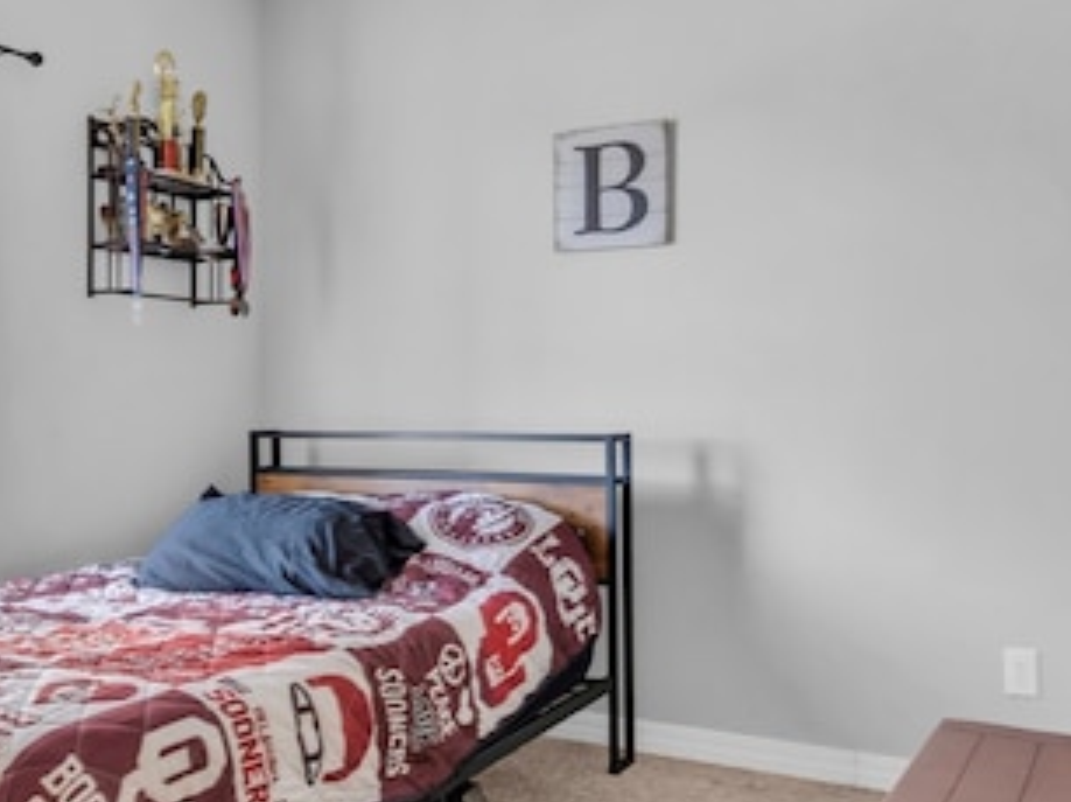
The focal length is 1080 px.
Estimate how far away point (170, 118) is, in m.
3.53
